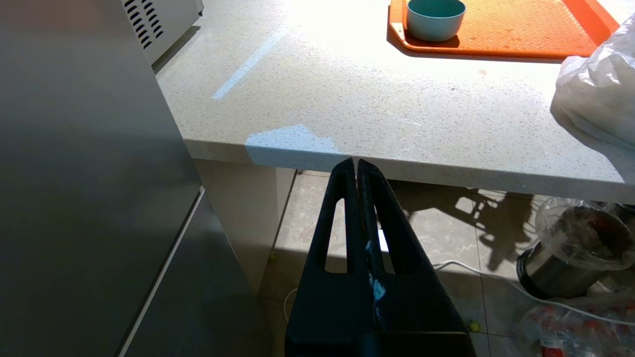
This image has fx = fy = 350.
the point at x=602, y=344 compared to the refrigerator at pixel x=65, y=174, nearer ... the refrigerator at pixel x=65, y=174
the point at x=379, y=160-the point at x=219, y=116 closer to camera ... the point at x=379, y=160
the point at x=128, y=67 distance from lens ... 0.318 metres
depth to the point at x=303, y=113 ... 0.470 metres
camera-to-point at x=70, y=102 distance ... 0.262 metres
distance from camera to the point at x=47, y=116 ... 0.246 metres
